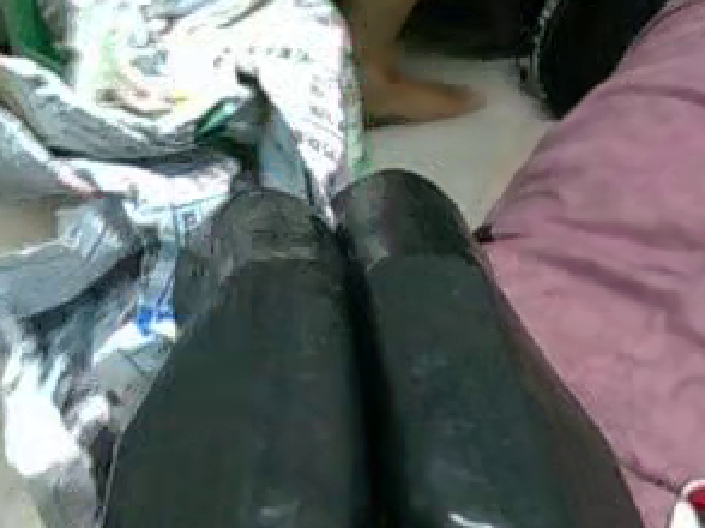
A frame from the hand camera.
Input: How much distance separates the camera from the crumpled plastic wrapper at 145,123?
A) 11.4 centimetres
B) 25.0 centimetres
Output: A
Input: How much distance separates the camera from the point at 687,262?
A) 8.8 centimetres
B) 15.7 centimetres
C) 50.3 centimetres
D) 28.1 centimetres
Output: C
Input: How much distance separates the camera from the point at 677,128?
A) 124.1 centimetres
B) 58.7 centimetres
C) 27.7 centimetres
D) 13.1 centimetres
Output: B
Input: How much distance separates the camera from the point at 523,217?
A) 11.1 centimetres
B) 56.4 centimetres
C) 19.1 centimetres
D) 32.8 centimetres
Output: B
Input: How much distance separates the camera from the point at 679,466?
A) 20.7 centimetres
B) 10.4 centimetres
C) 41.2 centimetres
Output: C
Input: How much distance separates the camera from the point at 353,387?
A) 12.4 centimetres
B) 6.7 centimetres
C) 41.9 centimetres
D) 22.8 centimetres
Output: B
